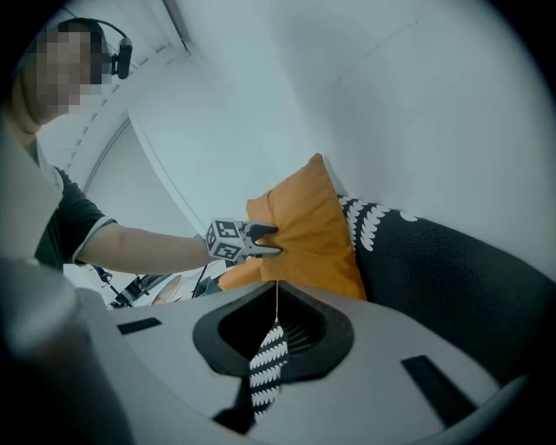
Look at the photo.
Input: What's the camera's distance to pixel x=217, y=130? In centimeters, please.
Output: Roughly 102.9 centimeters from the viewpoint.
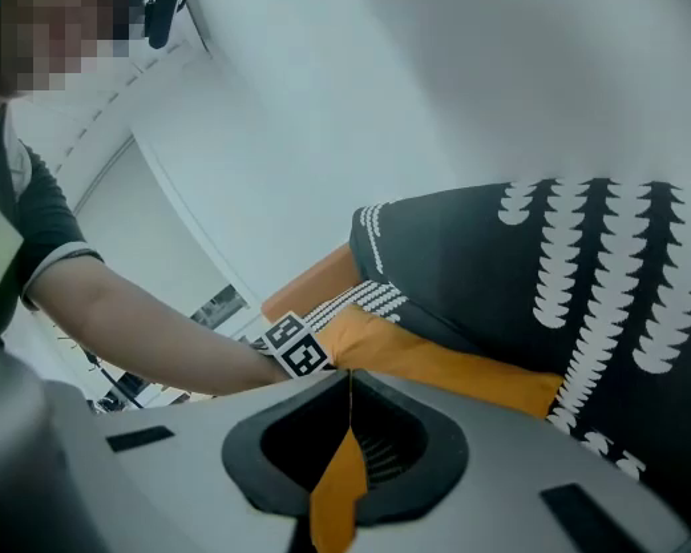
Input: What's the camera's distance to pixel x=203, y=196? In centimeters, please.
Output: Roughly 140.7 centimeters from the viewpoint.
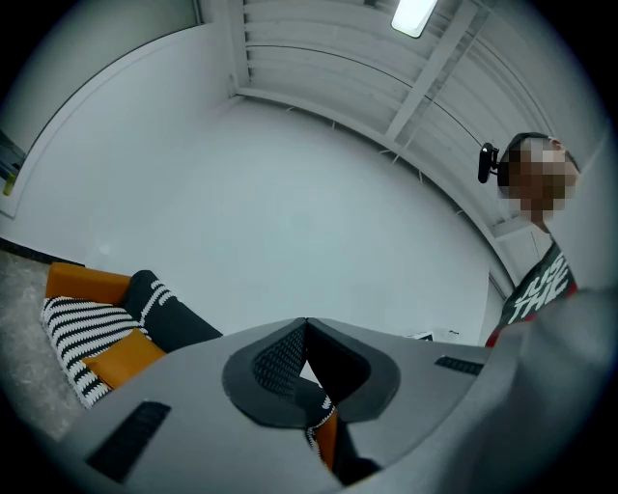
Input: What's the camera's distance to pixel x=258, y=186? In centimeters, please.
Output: Roughly 102.0 centimeters from the viewpoint.
